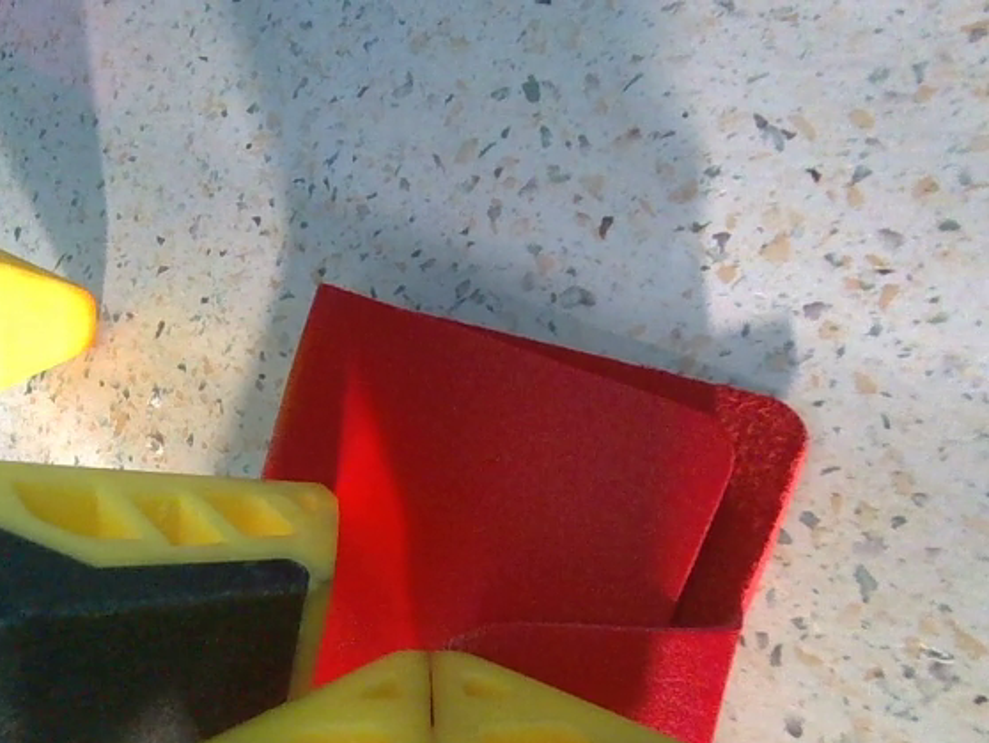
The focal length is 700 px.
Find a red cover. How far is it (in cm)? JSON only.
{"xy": [560, 513], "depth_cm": 9.8}
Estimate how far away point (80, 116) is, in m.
0.19
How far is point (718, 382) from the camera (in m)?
0.10
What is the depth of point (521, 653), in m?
0.09
